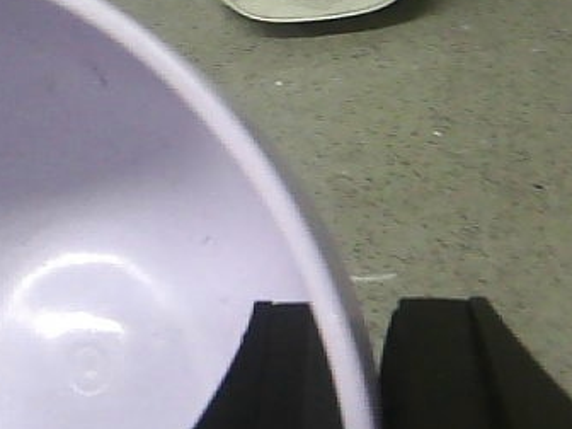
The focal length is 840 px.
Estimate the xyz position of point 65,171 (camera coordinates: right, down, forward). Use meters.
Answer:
(-0.039, -0.008, 0.156)

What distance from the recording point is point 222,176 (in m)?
0.14

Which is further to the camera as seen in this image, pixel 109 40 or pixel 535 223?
pixel 535 223

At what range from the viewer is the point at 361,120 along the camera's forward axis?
0.57m

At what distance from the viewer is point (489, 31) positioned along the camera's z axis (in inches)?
24.13

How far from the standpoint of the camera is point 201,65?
65.3cm

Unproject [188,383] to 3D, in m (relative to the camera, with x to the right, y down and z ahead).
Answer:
(-0.017, 0.030, 0.159)

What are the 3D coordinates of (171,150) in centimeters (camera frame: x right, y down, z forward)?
(-1.9, -1.1, 14.2)

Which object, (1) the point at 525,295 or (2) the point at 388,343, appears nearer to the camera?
(2) the point at 388,343

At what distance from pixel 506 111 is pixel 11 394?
0.45 metres

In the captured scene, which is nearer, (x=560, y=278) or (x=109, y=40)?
(x=109, y=40)

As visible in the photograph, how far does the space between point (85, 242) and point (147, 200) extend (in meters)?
0.02

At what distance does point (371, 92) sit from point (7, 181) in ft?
1.49

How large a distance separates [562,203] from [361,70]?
0.625ft

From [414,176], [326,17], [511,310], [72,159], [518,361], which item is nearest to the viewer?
[518,361]

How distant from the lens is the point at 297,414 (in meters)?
0.09

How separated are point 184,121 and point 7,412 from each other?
0.07 meters

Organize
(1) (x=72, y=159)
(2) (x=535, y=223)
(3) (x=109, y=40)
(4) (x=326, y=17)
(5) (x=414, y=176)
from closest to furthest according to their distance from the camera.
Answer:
(3) (x=109, y=40) < (1) (x=72, y=159) < (2) (x=535, y=223) < (5) (x=414, y=176) < (4) (x=326, y=17)

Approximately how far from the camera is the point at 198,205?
147 mm

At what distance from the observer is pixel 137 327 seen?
164 mm

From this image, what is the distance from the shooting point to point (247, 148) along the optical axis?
10.2 cm

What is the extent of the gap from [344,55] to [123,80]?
510 mm

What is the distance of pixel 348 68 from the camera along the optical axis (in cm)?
61.6
